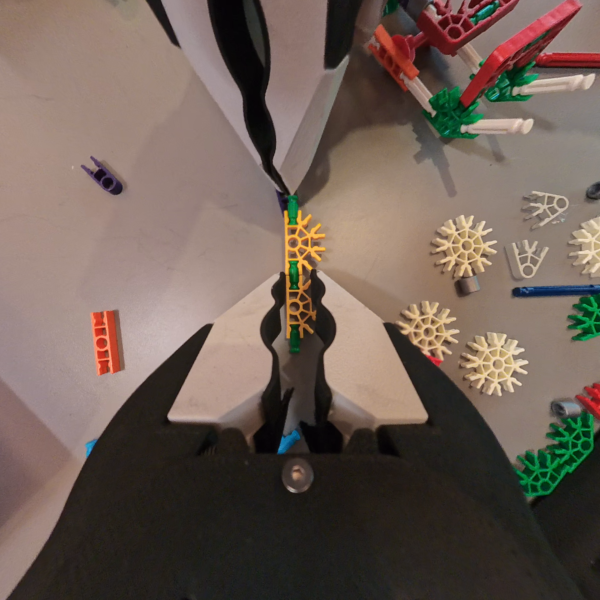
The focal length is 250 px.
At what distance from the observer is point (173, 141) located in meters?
0.159

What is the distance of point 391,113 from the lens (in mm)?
162

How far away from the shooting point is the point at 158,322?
15.6cm

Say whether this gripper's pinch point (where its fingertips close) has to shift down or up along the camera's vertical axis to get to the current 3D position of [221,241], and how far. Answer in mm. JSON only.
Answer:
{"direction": "up", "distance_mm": 22}

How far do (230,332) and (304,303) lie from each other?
0.067 metres

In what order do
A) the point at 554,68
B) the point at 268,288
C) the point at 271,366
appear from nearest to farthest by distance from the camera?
the point at 271,366 < the point at 268,288 < the point at 554,68

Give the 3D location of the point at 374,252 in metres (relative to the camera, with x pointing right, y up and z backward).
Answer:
(0.047, 0.030, -0.160)

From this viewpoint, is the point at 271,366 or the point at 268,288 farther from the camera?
the point at 268,288

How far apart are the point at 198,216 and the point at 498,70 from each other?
16.8 cm

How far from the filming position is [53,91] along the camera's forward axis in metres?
0.157

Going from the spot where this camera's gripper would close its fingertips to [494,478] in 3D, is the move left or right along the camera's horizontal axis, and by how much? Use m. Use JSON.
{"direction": "right", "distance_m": 0.040}

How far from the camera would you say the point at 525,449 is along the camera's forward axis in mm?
158

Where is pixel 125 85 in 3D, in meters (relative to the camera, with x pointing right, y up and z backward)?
(-0.110, 0.135, -0.158)

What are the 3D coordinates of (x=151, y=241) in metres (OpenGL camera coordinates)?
(-0.093, 0.037, -0.157)

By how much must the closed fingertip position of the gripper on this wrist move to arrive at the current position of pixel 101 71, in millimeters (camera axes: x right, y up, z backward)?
(-125, 128, -7)

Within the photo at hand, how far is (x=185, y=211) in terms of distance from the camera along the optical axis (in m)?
0.158

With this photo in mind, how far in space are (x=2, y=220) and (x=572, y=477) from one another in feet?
1.249

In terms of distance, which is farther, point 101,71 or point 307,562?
point 101,71

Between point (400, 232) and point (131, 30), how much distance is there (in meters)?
0.213

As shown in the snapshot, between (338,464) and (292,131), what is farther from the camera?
(292,131)

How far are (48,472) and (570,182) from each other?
0.373 meters

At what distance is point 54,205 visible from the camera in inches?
6.15

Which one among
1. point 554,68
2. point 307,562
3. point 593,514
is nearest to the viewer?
point 307,562

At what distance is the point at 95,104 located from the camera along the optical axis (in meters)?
0.158

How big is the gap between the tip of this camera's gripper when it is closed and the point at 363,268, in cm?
4.1

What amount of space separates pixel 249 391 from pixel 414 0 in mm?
193

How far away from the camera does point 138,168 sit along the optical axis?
0.518 ft
